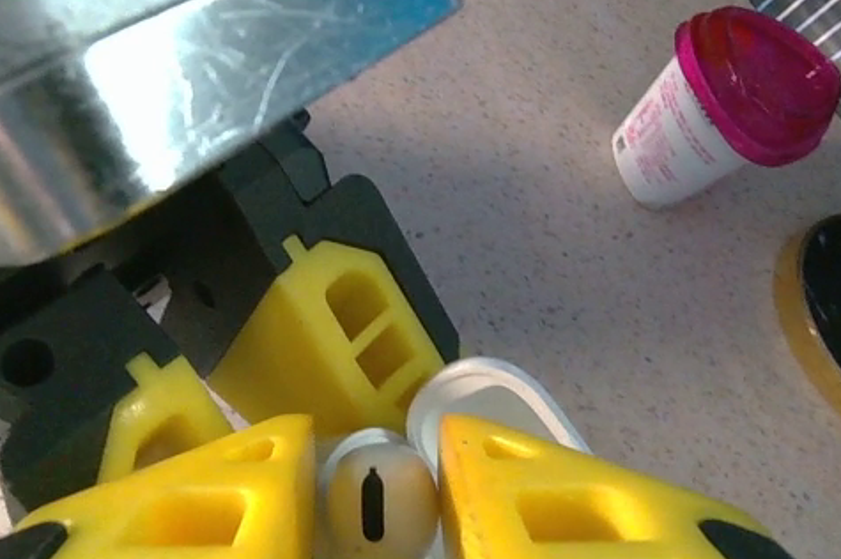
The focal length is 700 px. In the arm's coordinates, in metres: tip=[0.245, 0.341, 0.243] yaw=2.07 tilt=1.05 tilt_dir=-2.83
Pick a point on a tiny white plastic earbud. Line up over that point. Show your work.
Tiny white plastic earbud: at (372, 513)
Spot straight below the gripper: (377, 450)
Offset right in the image ~ -0.001 m
Offset up in the image ~ -0.008 m
Image right, in the arm's axes = (cos(yaw), sin(yaw)) = (cos(2.07), sin(2.07)) = (-0.479, 0.878)
Image up, in the arm's axes = (-sin(yaw), cos(yaw)) = (-0.878, -0.479)
Move = offset right * image right + offset up * image up = -0.001 * (-0.479, 0.878) + (-0.008) * (-0.878, -0.479) = (0.008, 0.003) m
Goal = tip + move = (0.245, 0.341) + (0.008, 0.003) = (0.253, 0.344) m
Distance to move = sqrt(0.008**2 + 0.003**2) = 0.009 m
Lined up before moving (within 0.02 m)? 0.009 < 0.02, so yes
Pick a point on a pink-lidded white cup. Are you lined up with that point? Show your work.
Pink-lidded white cup: at (721, 108)
Spot straight below the gripper: (377, 450)
Offset right in the image ~ 0.233 m
Offset up in the image ~ 0.208 m
Image right, in the arm's axes = (cos(yaw), sin(yaw)) = (cos(2.07), sin(2.07)) = (-0.479, 0.878)
Image up, in the arm's axes = (-sin(yaw), cos(yaw)) = (-0.878, -0.479)
Move = offset right * image right + offset up * image up = 0.233 * (-0.479, 0.878) + 0.208 * (-0.878, -0.479) = (-0.294, 0.105) m
Goal = tip + move = (0.245, 0.341) + (-0.294, 0.105) = (-0.049, 0.446) m
Distance to move = sqrt((-0.294)**2 + 0.105**2) = 0.312 m
Lined up (within 0.02 m)? 0.312 >= 0.02, so no
